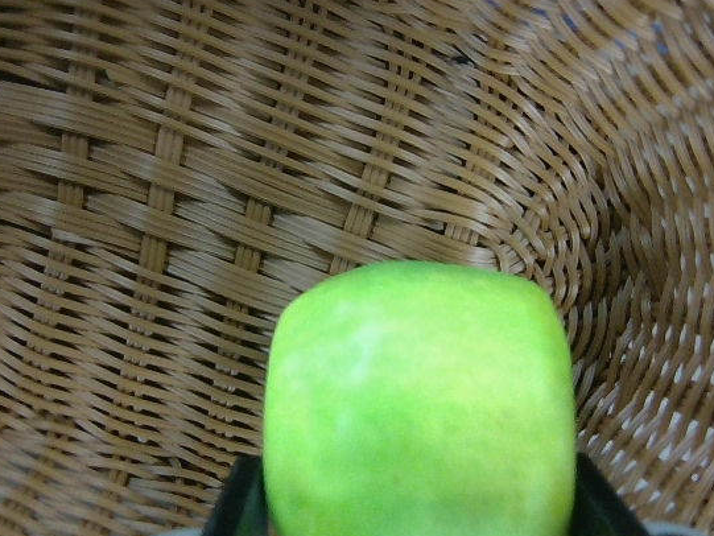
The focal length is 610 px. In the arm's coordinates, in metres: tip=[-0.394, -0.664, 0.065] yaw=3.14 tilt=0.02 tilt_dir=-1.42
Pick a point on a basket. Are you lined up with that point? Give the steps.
Basket: at (190, 131)
Spot straight below the gripper: (411, 485)
Error right in the image ≈ -0.066 m
Error up in the image ≈ 0.098 m
Image right, in the arm's axes = (cos(yaw), sin(yaw)) = (cos(3.14), sin(3.14)) = (-1.000, 0.002)
Image up, in the arm's axes = (-sin(yaw), cos(yaw)) = (-0.002, -1.000)
Move = error right × image right + error up × image up = -0.066 × (-1.000, 0.002) + 0.098 × (-0.002, -1.000) = (0.066, -0.098) m
Target = tip + move = (-0.394, -0.664) + (0.066, -0.098) = (-0.328, -0.762) m
Length of the move = √(0.066² + (-0.098)²) = 0.118 m
Lined up (within 0.02 m)? 0.118 ≥ 0.02, so no
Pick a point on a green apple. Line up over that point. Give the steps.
Green apple: at (419, 452)
Spot straight below the gripper: (411, 485)
Error right in the image ≈ 0.000 m
Error up in the image ≈ 0.020 m
Image right, in the arm's axes = (cos(yaw), sin(yaw)) = (cos(3.14), sin(3.14)) = (-1.000, 0.002)
Image up, in the arm's axes = (-sin(yaw), cos(yaw)) = (-0.002, -1.000)
Move = error right × image right + error up × image up = 0.000 × (-1.000, 0.002) + 0.020 × (-0.002, -1.000) = (0.000, -0.020) m
Target = tip + move = (-0.394, -0.664) + (0.000, -0.020) = (-0.394, -0.684) m
Length of the move = √(0.000² + (-0.020)²) = 0.02000 m
Lined up before the move (within 0.02 m)? 0.02000 ≥ 0.02, so no
